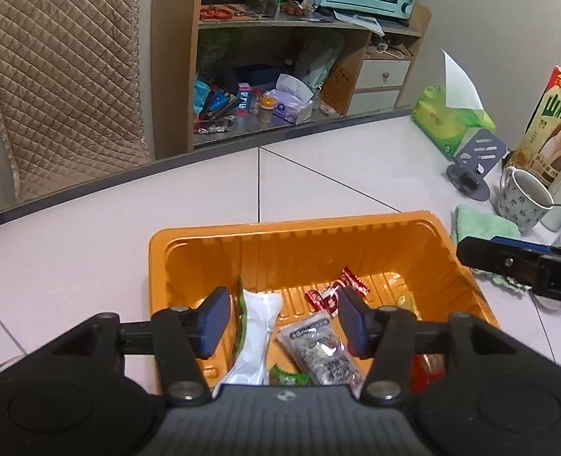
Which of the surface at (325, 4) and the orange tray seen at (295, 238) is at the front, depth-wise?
That would be the orange tray seen at (295, 238).
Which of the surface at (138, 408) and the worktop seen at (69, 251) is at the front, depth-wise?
That would be the surface at (138, 408).
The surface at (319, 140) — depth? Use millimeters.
497 millimeters from the camera.
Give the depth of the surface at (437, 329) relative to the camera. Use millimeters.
89 millimeters.
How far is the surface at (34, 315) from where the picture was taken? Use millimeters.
I'd say 245 millimeters.
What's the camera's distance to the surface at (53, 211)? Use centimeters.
About 32.4 centimeters.
